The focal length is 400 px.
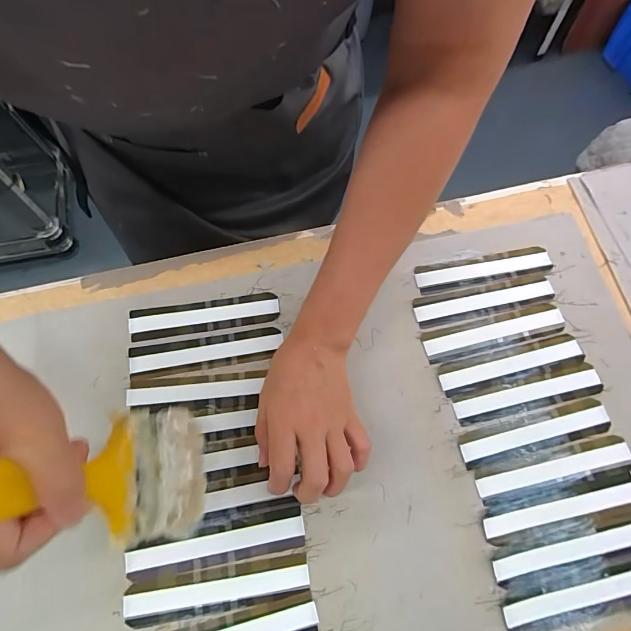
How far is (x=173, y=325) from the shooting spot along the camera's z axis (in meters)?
0.388

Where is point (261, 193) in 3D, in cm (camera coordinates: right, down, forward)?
(-7.1, -15.9, 54.5)

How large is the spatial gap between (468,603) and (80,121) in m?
0.451

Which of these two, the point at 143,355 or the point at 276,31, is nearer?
the point at 276,31

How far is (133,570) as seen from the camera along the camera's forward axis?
0.306m

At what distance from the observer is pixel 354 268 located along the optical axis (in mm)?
309

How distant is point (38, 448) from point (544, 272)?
0.441 metres

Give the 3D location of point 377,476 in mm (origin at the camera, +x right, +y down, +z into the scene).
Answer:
(54, 140, 335)

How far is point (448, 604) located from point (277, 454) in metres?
0.180

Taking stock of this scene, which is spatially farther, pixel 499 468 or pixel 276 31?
pixel 499 468

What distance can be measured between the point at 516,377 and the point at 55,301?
0.450 m

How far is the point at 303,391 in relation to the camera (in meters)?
0.305

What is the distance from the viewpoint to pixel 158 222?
0.525 metres

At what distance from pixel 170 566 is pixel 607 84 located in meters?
2.043

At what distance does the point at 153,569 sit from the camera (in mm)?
308

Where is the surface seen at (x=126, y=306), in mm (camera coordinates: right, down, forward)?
(-182, -7, 391)

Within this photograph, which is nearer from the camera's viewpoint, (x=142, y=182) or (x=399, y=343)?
(x=399, y=343)

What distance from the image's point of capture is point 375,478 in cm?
33.5

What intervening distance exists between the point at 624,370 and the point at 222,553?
0.395 m

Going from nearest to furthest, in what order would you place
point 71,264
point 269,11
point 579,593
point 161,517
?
point 269,11 → point 161,517 → point 579,593 → point 71,264

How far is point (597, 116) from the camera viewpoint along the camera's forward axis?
1576 millimetres

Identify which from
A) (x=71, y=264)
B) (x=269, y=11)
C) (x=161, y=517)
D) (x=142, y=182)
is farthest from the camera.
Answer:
(x=71, y=264)

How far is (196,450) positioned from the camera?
0.303 meters
